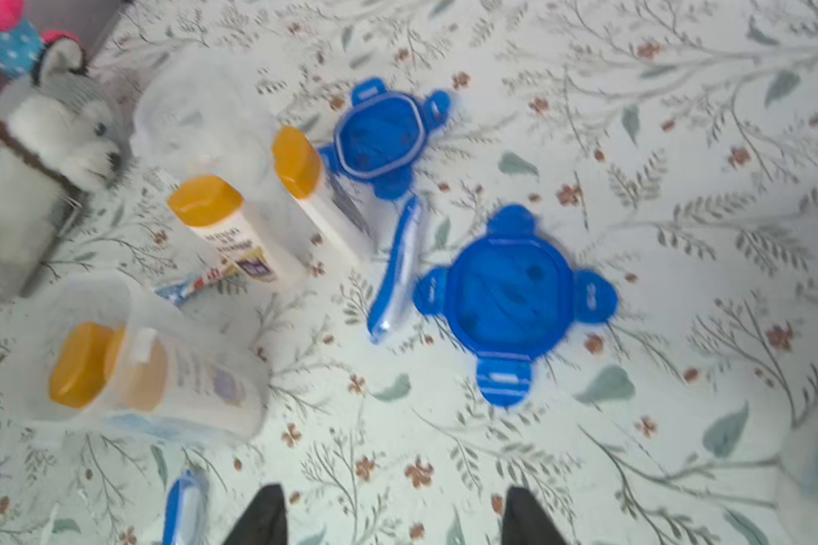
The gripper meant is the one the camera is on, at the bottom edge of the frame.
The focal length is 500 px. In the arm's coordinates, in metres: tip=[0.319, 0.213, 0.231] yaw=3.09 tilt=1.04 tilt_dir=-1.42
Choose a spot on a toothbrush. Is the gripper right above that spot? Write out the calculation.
Toothbrush: pixel (392, 297)
Spot straight below the gripper: (527, 543)
Gap right in the image ~ -0.071 m
Gap up in the image ~ 0.140 m
Image right, in the arm's axes = (cos(yaw), sin(yaw)) = (cos(3.09), sin(3.09)) = (-0.999, 0.052)
Image up, in the arm's axes = (-sin(yaw), cos(yaw)) = (-0.052, -0.999)
Move = gap right * image right + gap up * image up = -0.071 * (-0.999, 0.052) + 0.140 * (-0.052, -0.999) = (0.064, -0.144) m
Goal = tip + move = (0.319, 0.213) + (0.064, -0.144) = (0.383, 0.069) m
Distance to move = sqrt(0.064**2 + (-0.144)**2) = 0.158 m
Lined up (within 0.02 m)? 0.158 >= 0.02, so no
